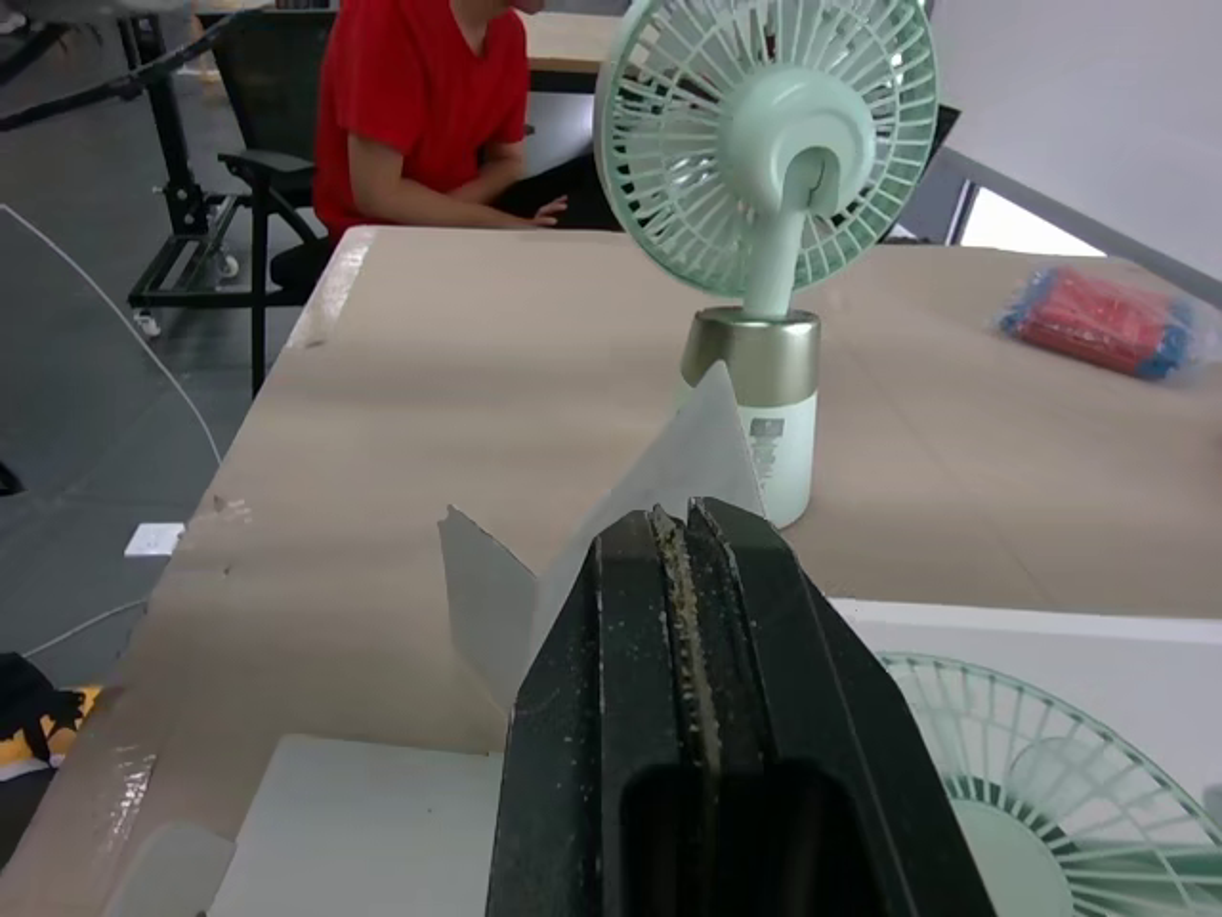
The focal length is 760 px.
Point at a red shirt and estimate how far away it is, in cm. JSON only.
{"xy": [409, 86], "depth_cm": 102.5}
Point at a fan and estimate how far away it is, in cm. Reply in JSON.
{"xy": [1075, 826], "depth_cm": 15.5}
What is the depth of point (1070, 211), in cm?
92.0
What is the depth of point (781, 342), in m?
0.315
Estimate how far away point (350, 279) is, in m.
0.573
